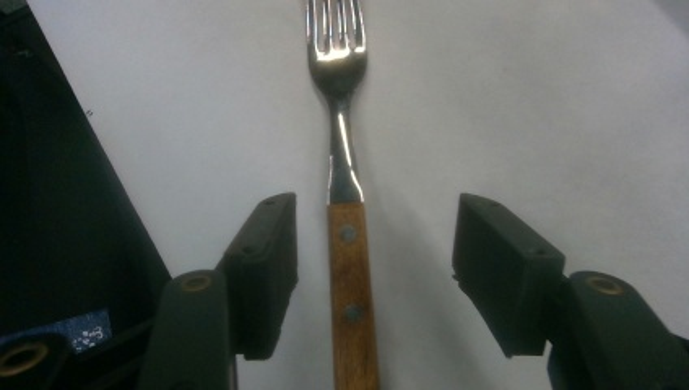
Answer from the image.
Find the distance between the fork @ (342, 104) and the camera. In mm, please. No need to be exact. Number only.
139
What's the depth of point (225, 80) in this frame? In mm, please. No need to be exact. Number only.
147
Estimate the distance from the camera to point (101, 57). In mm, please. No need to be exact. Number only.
153
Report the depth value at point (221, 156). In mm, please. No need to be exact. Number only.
143
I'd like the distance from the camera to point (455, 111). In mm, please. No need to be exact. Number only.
138
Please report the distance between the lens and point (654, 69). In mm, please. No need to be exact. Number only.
134
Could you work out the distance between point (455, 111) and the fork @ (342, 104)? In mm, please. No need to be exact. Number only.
45
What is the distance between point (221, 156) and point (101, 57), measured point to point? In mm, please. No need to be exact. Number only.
72
